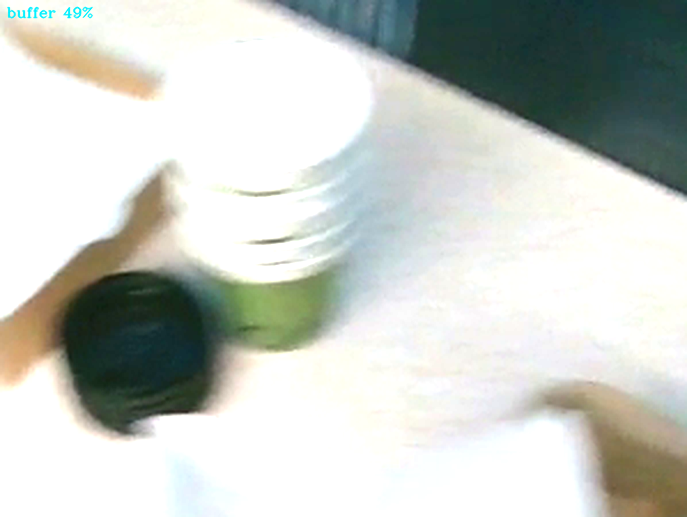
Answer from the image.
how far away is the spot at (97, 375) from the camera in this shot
48.2 centimetres
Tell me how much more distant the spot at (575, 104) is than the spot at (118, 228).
8.5 centimetres
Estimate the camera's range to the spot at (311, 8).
73.1 centimetres
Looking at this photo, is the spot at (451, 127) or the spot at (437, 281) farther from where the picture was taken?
the spot at (451, 127)
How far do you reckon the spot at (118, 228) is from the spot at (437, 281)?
20.4 centimetres
